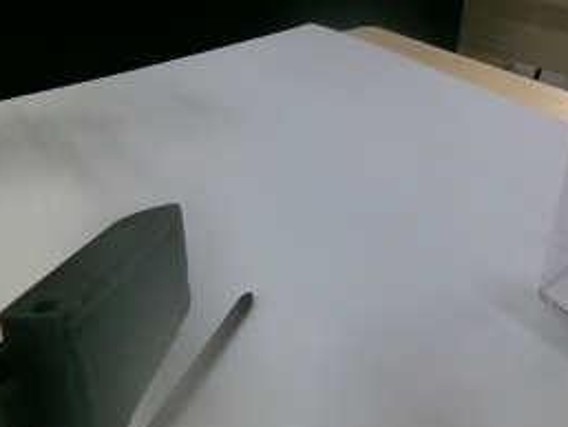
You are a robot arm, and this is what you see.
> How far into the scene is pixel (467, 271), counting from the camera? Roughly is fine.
26cm
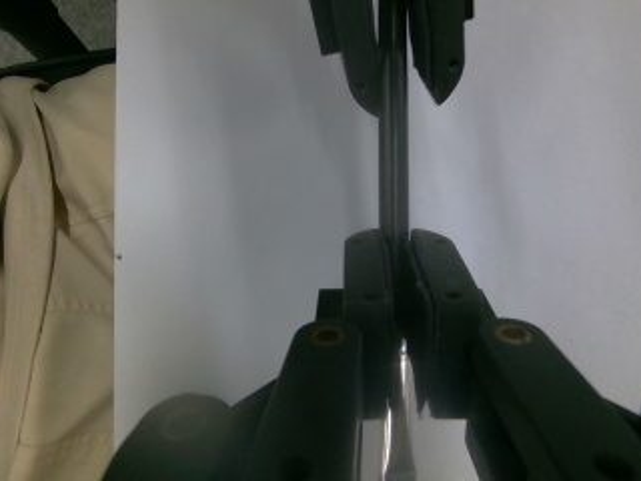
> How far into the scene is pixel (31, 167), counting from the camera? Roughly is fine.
27cm
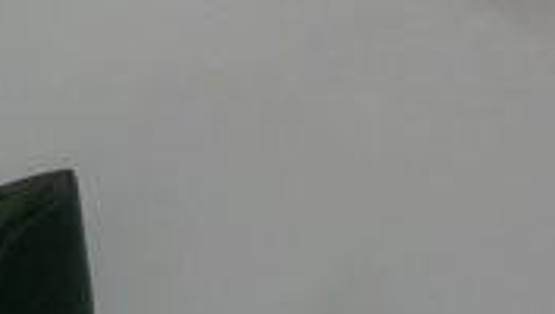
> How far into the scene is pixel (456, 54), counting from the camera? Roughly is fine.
33cm
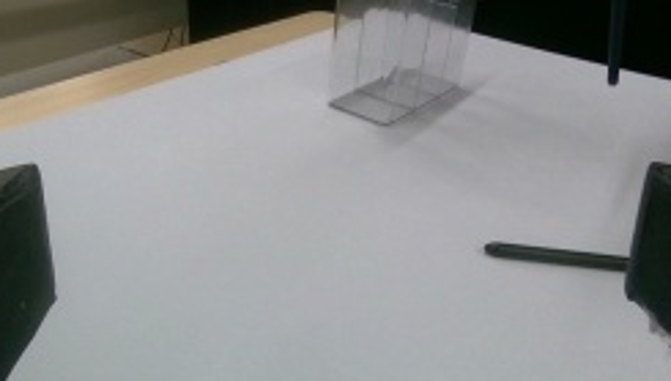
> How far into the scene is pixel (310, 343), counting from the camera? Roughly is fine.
26cm
